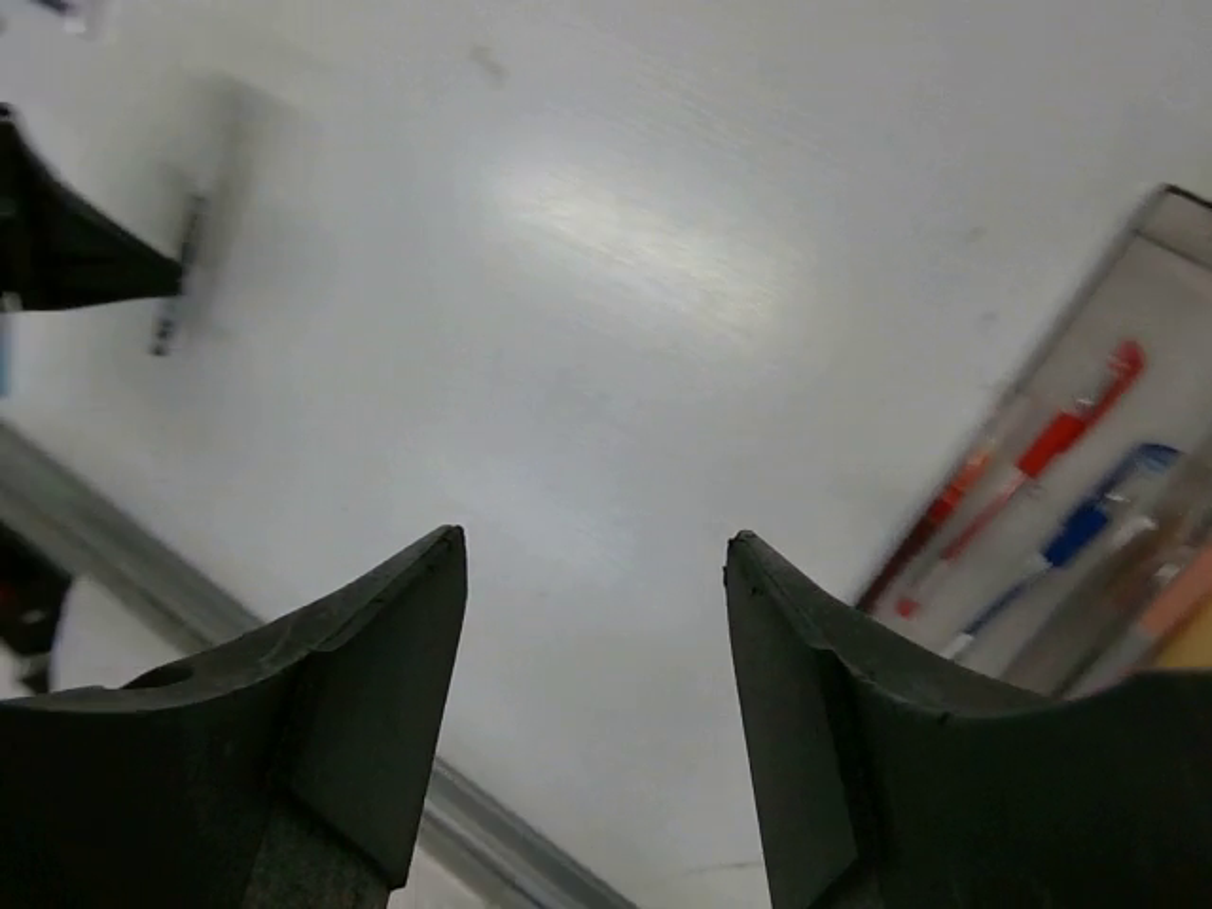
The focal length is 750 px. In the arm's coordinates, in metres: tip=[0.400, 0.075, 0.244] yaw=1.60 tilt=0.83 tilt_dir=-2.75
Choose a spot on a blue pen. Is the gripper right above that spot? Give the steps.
Blue pen: at (1150, 459)
Where the gripper would land: (782, 440)
Gap right in the image ≈ 0.152 m
Gap up in the image ≈ -0.001 m
Image right, in the arm's axes = (cos(yaw), sin(yaw)) = (cos(1.60), sin(1.60)) = (-0.029, 1.000)
Image up, in the arm's axes = (-sin(yaw), cos(yaw)) = (-1.000, -0.029)
Move = gap right × image right + gap up × image up = 0.152 × (-0.029, 1.000) + (-0.001) × (-1.000, -0.029) = (-0.003, 0.152) m
New position = tip + move = (0.400, 0.075) + (-0.003, 0.152) = (0.397, 0.227) m
Distance to move = √((-0.003)² + 0.152²) = 0.152 m
Lined up (within 0.02 m)? 0.152 ≥ 0.02, so no
